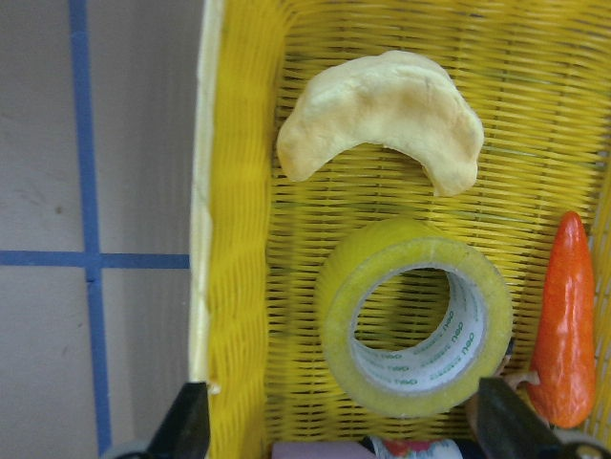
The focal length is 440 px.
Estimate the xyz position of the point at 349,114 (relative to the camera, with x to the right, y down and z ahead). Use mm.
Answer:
(23, -62, 240)

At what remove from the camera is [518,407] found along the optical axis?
0.401ft

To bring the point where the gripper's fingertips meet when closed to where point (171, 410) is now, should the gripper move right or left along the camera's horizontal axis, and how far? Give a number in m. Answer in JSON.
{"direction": "left", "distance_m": 0.050}

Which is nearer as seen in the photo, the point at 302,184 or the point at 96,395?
the point at 302,184

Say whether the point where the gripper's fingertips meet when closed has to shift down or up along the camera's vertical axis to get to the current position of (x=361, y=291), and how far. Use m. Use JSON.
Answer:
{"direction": "up", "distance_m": 0.023}

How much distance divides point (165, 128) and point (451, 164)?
17.3cm

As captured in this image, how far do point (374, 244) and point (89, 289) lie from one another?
18.9 centimetres

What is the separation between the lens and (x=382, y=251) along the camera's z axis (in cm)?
24.4

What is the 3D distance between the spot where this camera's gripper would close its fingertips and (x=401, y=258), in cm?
10.2

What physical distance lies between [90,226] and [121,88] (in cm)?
8.9

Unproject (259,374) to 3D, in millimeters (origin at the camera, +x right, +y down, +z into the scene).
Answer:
(-32, 96, 295)

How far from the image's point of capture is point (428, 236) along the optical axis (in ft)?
0.804

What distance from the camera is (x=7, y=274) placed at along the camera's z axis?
0.942 ft

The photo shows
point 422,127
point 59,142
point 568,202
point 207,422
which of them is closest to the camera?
point 207,422

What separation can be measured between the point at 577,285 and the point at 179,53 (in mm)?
289

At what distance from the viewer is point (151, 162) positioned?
27.8cm

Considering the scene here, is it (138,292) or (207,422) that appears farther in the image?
(138,292)

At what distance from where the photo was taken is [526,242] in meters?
0.301

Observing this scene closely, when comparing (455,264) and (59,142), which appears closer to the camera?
(455,264)

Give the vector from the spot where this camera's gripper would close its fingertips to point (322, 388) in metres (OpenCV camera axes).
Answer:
(-0.001, 0.054, 0.152)

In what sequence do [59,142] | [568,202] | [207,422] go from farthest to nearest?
[568,202]
[59,142]
[207,422]

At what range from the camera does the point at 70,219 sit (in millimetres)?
282

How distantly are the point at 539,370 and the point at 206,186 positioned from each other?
0.254m

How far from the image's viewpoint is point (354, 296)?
248 millimetres

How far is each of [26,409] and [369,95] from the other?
0.313 metres

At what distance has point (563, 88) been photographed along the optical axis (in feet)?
0.910

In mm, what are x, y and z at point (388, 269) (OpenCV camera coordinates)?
(44, 22, 245)
